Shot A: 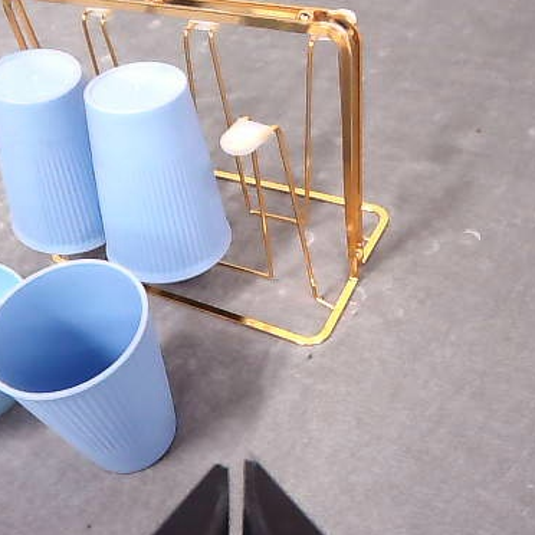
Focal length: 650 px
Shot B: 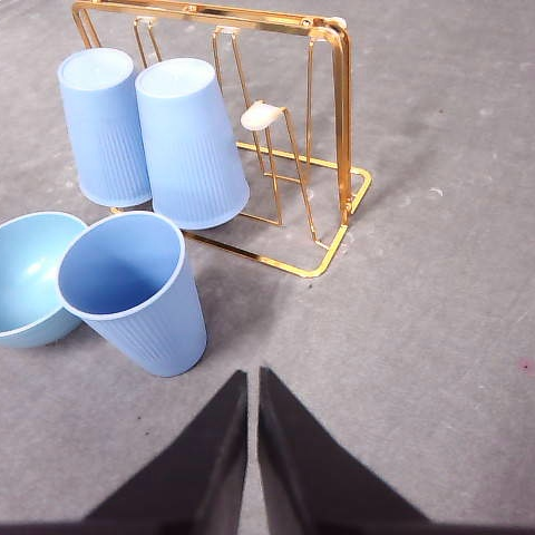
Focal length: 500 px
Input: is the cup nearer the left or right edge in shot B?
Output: left
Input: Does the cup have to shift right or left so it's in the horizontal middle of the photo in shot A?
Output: right
